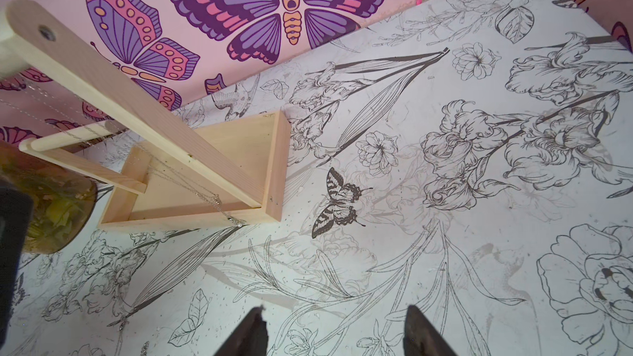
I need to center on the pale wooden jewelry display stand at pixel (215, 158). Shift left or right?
Left
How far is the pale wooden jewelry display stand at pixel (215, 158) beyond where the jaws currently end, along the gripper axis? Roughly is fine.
About 16 cm
